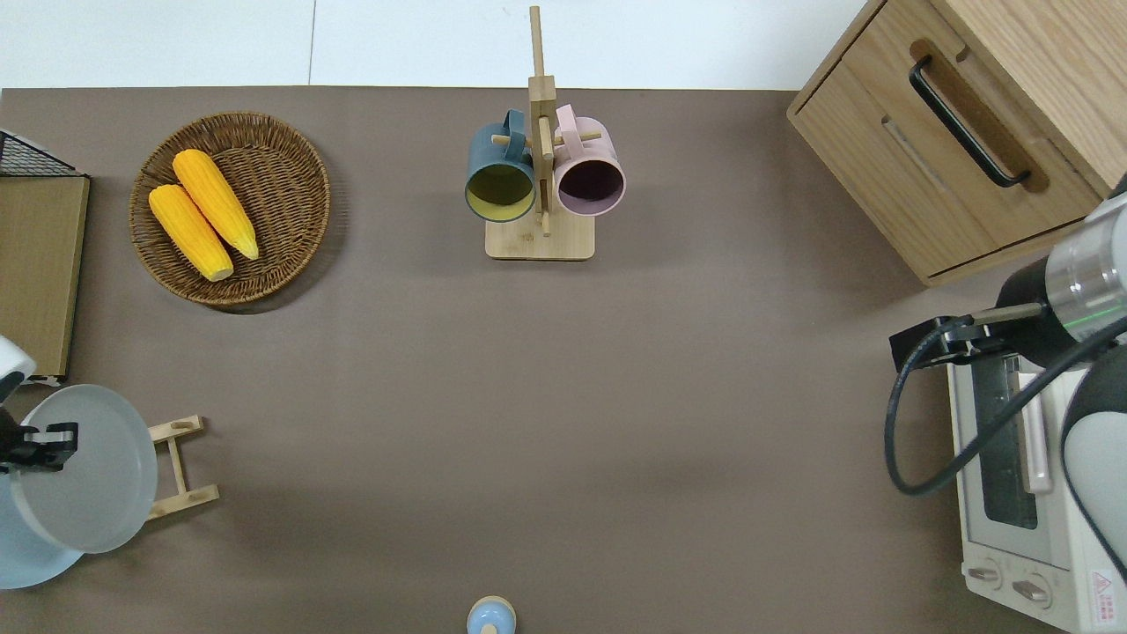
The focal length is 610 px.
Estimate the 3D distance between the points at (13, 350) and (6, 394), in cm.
3.6
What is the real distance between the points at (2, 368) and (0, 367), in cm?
0.1
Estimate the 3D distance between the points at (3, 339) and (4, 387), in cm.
4.0
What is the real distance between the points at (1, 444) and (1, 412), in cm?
2.8
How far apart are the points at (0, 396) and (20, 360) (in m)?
0.031
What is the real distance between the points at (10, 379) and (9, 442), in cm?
7.9
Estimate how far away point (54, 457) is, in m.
0.591
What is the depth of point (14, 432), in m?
0.532
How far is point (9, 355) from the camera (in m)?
0.488
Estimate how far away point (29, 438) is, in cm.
55.4
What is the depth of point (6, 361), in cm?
48.5
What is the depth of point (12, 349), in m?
0.493
